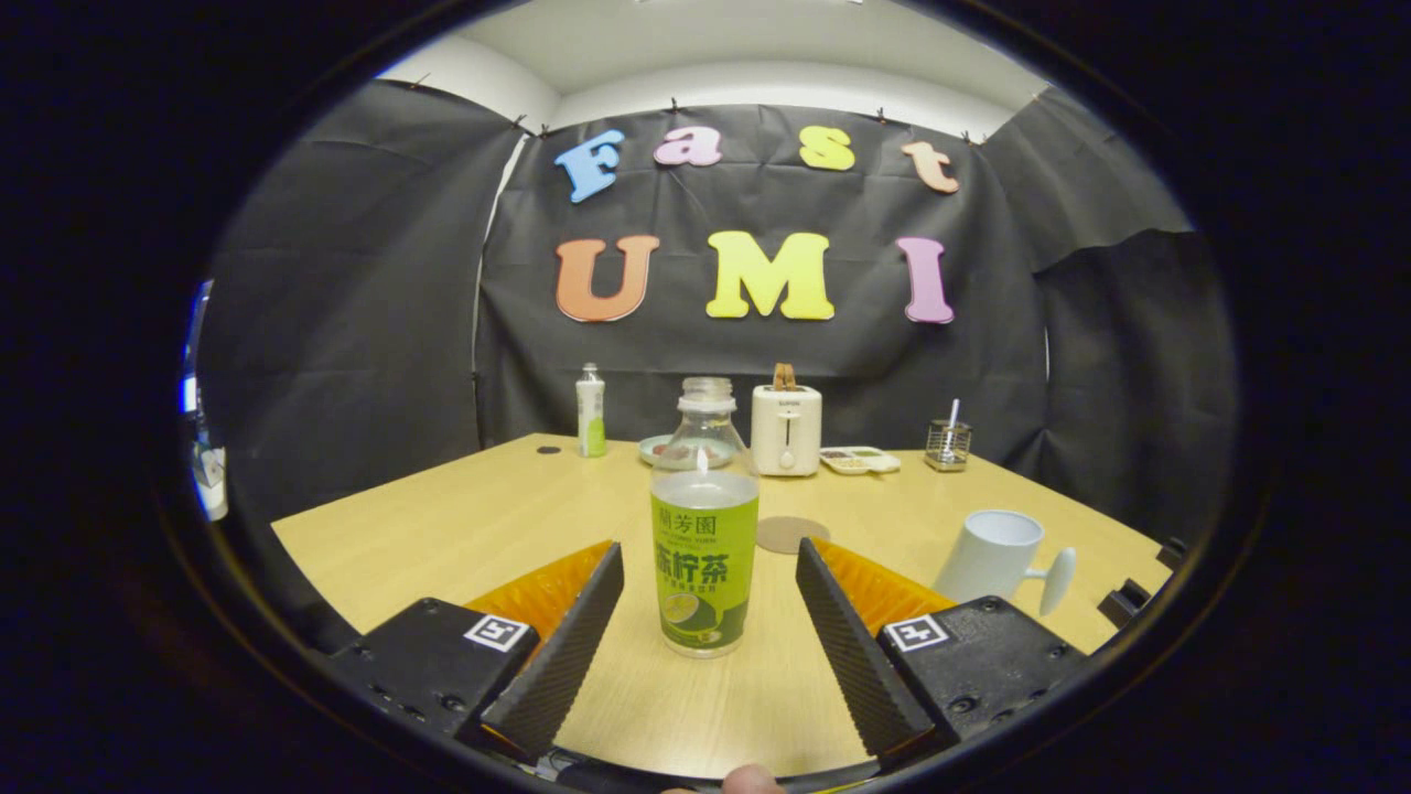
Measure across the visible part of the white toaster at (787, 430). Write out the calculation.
Physical span ≈ 12.1 cm
Edge pixels: (751, 430), (820, 430)
Span in the image = 820 - 751 = 69 px
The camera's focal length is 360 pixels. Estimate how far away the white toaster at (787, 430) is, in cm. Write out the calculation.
Depth = focal length · physical span / span in the image = 360 · 12.1 / 69 = 63.1 cm
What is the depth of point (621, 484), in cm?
54.8
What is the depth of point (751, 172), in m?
0.846
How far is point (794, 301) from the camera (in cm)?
87.4
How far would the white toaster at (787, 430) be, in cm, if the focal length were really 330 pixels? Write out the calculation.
Depth = focal length · physical span / span in the image = 330 · 12.1 / 69 = 57.9 cm
